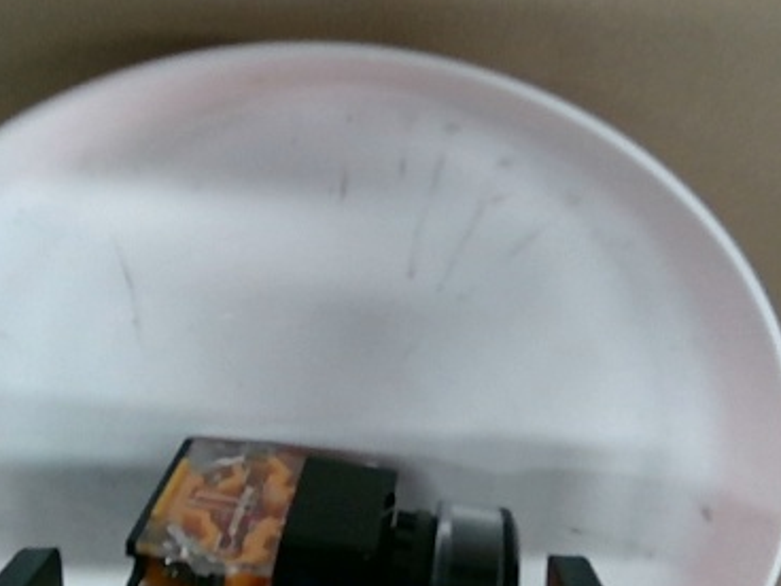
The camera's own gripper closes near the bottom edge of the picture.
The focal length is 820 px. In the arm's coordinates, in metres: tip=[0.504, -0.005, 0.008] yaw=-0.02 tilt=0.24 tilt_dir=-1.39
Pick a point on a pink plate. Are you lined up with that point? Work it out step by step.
Pink plate: pixel (317, 249)
Spot straight below the gripper: (312, 575)
Error right in the image ≈ 0.003 m
Error up in the image ≈ 0.065 m
Image right, in the arm's axes = (cos(yaw), sin(yaw)) = (cos(-0.02), sin(-0.02)) = (1.000, -0.020)
Image up, in the arm's axes = (-sin(yaw), cos(yaw)) = (0.020, 1.000)
Move = error right × image right + error up × image up = 0.003 × (1.000, -0.020) + 0.065 × (0.020, 1.000) = (0.004, 0.065) m
Target = tip + move = (0.504, -0.005) + (0.004, 0.065) = (0.508, 0.060) m
Distance to move = √(0.004² + 0.065²) = 0.065 m
Lined up (within 0.02 m)? 0.065 ≥ 0.02, so no
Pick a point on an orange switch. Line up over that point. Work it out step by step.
Orange switch: pixel (317, 580)
Spot straight below the gripper: (312, 575)
Error right in the image ≈ 0.001 m
Error up in the image ≈ 0.016 m
Image right, in the arm's axes = (cos(yaw), sin(yaw)) = (cos(-0.02), sin(-0.02)) = (1.000, -0.020)
Image up, in the arm's axes = (-sin(yaw), cos(yaw)) = (0.020, 1.000)
Move = error right × image right + error up × image up = 0.001 × (1.000, -0.020) + 0.016 × (0.020, 1.000) = (0.001, 0.016) m
Target = tip + move = (0.504, -0.005) + (0.001, 0.016) = (0.505, 0.011) m
Distance to move = √(0.001² + 0.016²) = 0.016 m
Lined up already (within 0.02 m)? 0.016 < 0.02, so yes
